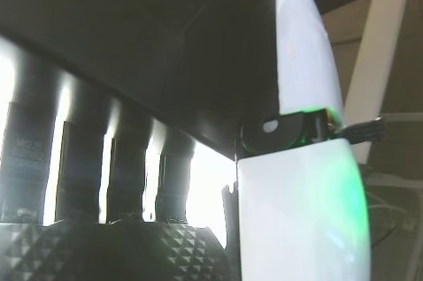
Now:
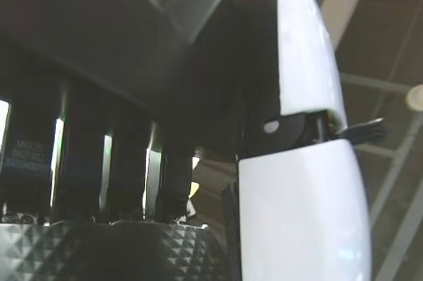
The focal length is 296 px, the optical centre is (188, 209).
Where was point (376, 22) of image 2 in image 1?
out of view
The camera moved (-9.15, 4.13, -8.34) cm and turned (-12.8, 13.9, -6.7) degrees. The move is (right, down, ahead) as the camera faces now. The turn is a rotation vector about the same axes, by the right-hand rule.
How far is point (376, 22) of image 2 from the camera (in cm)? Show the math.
Match in image 1: out of view, so can't triangulate
Estimated depth ≈ 162.5 cm
